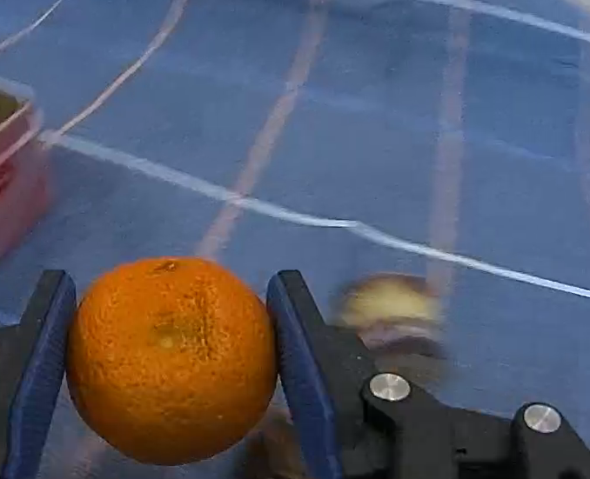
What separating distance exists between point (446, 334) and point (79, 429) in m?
0.13

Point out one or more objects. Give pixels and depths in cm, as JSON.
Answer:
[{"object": "blue checked tablecloth", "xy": [466, 86], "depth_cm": 29.0}]

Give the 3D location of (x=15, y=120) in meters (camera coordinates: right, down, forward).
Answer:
(-0.097, -0.040, 0.164)

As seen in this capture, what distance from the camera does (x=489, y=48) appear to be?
29.0 centimetres

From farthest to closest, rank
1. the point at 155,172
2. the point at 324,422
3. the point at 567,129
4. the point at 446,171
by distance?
1. the point at 567,129
2. the point at 446,171
3. the point at 155,172
4. the point at 324,422

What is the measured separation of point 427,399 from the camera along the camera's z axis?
0.08m

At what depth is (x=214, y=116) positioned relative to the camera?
0.26 meters

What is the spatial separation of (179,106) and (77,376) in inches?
7.33

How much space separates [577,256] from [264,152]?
15.6cm

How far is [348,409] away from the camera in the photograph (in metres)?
0.08

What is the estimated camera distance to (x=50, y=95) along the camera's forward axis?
0.818ft

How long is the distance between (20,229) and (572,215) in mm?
250

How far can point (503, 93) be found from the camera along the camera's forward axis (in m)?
0.29

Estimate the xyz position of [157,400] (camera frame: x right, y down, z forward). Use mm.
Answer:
(-24, 30, 93)

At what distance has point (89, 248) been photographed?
18.9 cm

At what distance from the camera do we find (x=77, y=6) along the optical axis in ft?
1.03

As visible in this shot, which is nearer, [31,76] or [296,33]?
[31,76]

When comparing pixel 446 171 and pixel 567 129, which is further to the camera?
pixel 567 129
